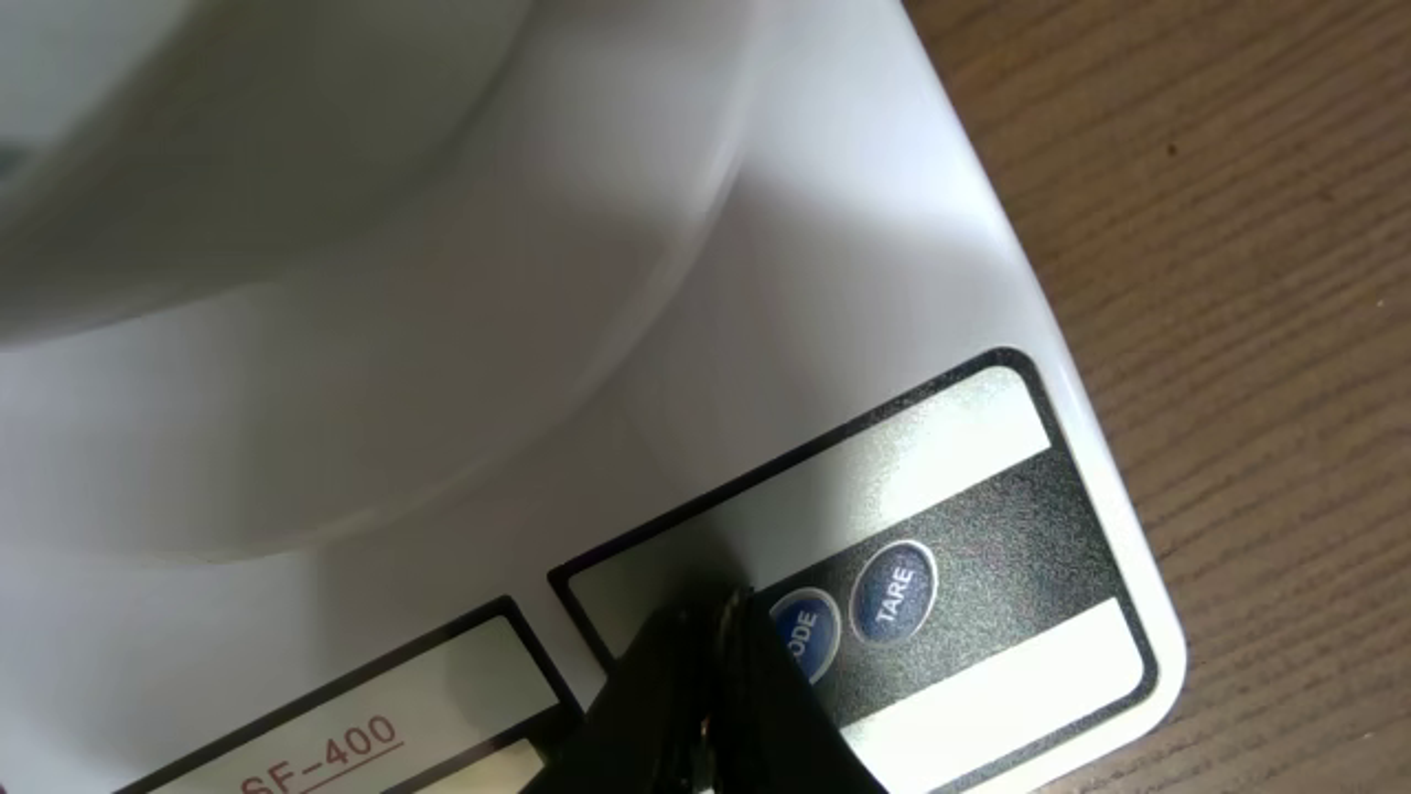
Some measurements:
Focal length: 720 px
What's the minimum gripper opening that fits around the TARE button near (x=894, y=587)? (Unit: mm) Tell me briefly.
11 millimeters wide.
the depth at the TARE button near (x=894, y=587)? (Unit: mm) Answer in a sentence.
The TARE button near (x=894, y=587) sits about 96 millimeters away.
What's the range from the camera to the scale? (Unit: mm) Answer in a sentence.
The scale sits about 93 millimeters away.
